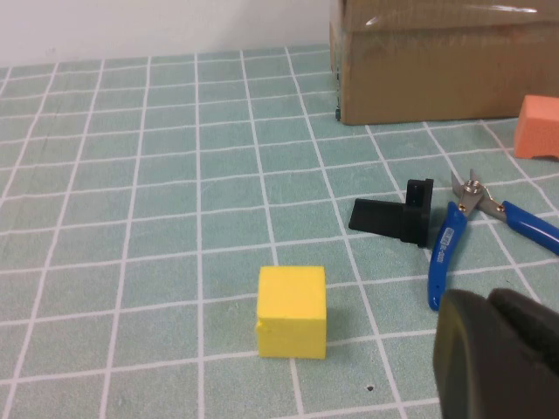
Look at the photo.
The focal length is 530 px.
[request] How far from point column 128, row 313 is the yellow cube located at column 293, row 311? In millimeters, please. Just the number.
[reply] 106
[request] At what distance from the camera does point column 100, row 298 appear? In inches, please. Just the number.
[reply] 12.6
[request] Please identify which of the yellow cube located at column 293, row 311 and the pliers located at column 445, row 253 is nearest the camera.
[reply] yellow cube
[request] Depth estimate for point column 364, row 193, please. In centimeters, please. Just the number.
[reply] 38.2
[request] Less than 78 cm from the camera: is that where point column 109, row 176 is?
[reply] Yep.
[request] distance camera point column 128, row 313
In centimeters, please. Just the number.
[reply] 30.9
